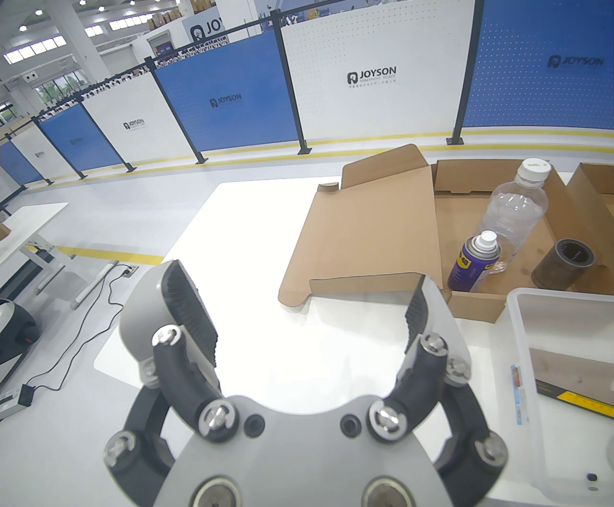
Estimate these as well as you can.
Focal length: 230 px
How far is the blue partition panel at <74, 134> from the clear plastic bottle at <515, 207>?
525.2 cm
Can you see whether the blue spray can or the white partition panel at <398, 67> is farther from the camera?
The white partition panel
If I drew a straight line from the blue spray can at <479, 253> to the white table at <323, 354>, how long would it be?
25.6 cm
